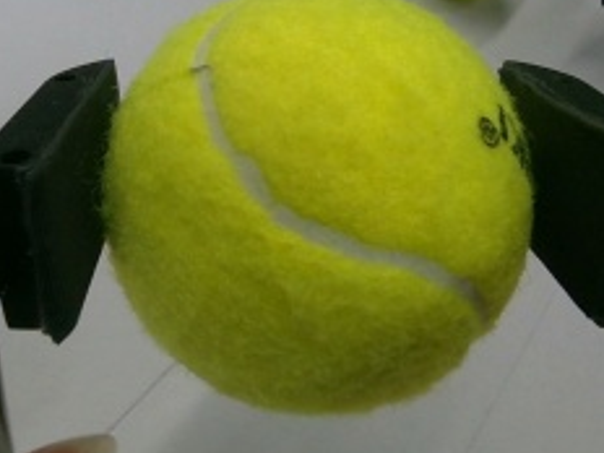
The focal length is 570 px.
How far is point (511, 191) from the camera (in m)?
0.07
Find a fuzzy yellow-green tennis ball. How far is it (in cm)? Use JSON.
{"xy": [318, 186], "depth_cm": 5.9}
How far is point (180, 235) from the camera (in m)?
0.06
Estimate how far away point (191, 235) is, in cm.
6.3
